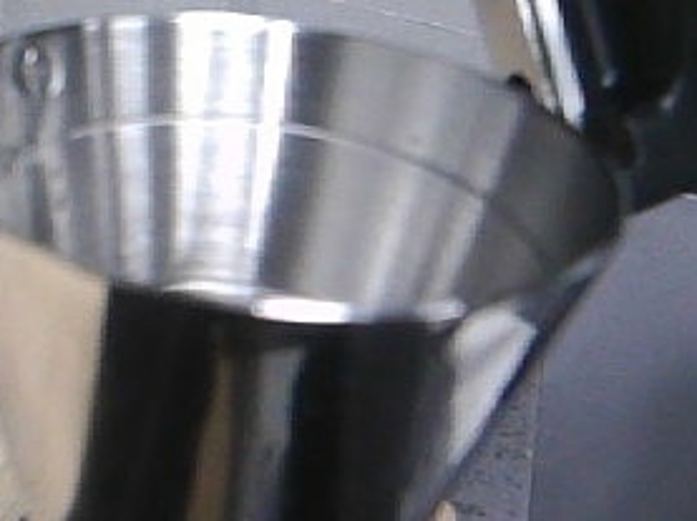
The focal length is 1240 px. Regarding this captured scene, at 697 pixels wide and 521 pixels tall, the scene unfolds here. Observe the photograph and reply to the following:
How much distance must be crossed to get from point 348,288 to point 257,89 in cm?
1.8

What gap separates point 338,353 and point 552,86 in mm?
70

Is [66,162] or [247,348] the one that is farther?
[66,162]

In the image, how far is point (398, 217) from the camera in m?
0.098

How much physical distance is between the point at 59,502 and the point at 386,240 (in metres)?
0.035

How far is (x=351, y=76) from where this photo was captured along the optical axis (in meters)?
0.098

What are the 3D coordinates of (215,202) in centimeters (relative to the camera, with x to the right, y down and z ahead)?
(-1.1, -0.5, 10.1)

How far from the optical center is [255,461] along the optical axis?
68 mm

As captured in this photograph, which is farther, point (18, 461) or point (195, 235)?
point (195, 235)

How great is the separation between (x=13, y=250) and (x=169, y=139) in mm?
38

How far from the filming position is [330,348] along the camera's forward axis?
6.2 centimetres

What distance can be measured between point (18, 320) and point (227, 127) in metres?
0.037

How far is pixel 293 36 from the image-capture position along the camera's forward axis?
3.87 inches

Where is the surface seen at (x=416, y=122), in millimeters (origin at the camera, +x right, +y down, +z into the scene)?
(5, -11, 97)

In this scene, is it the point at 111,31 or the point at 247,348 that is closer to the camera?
the point at 247,348

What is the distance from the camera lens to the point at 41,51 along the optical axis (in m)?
0.092

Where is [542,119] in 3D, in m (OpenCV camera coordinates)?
(0.014, -0.010, 0.093)

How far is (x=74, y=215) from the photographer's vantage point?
0.317ft

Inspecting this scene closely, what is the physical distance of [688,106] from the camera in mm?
123

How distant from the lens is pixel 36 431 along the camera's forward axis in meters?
0.073
